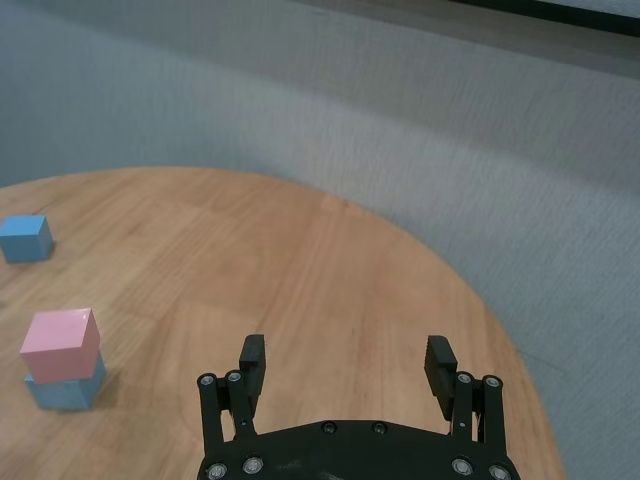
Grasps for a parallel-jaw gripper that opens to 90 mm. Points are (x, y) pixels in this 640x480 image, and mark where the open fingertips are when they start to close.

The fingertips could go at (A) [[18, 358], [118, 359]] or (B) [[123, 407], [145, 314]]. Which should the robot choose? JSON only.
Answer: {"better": "A", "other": "misses"}

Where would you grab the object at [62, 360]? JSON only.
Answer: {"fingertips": [[10, 367], [117, 358]]}

